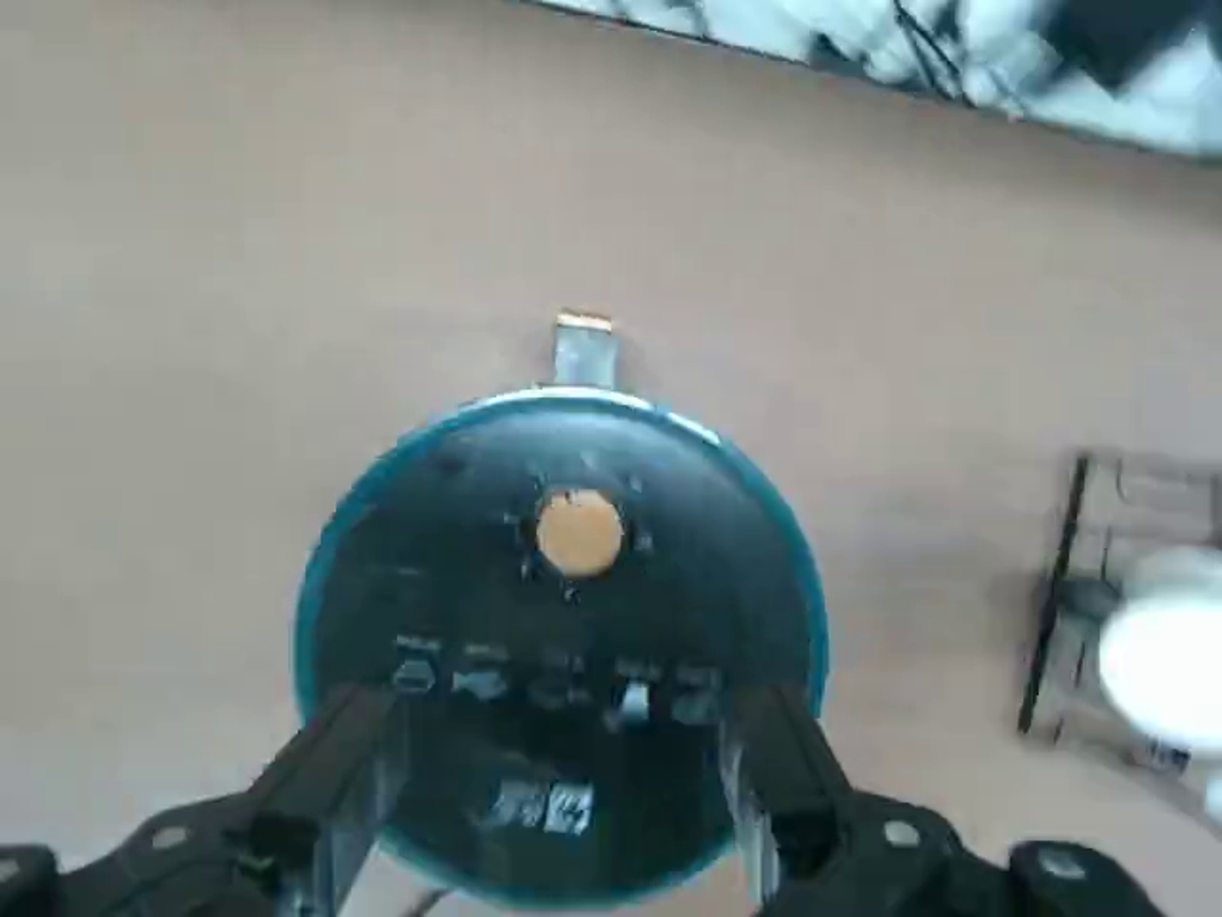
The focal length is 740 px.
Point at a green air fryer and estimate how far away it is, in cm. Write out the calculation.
Pixel: (562, 564)
Opposite edges: (397, 808), (747, 458)
Span in the image = √((747 - 397)² + (808 - 458)²) = 495 px
Physical span ≈ 19.4 cm
Depth = focal length · physical span / span in the image = 740 · 19.4 / 495 = 29.0 cm
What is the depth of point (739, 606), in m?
0.29
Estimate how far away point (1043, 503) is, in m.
0.56
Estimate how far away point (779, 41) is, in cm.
53.5
